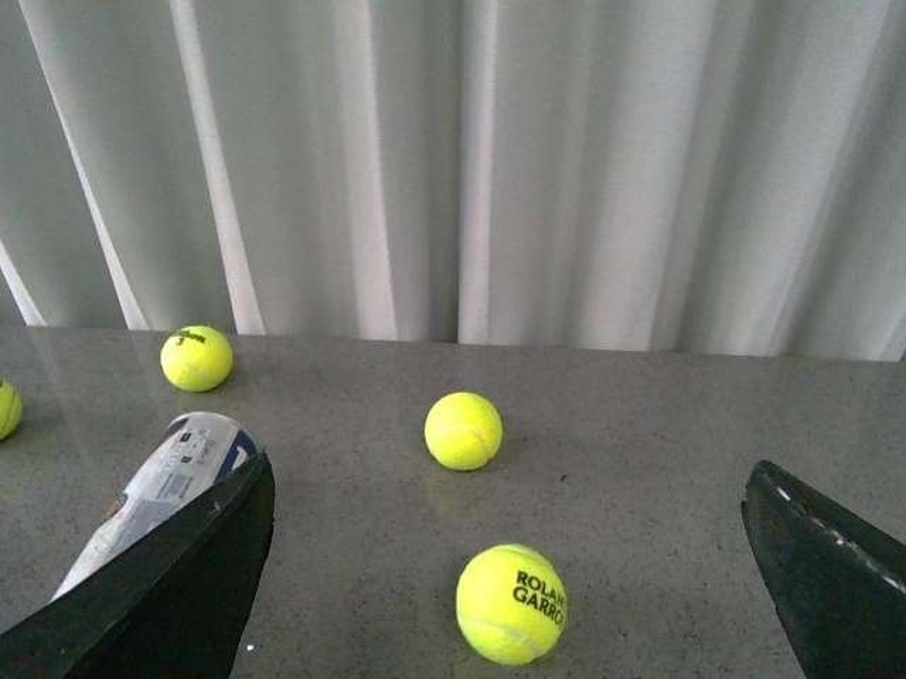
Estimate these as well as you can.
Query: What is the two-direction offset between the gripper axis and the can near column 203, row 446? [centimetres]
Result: You'd move 18.3cm to the left and 18.6cm down.
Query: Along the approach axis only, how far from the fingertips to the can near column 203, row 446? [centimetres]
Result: About 22.6cm, forward only.
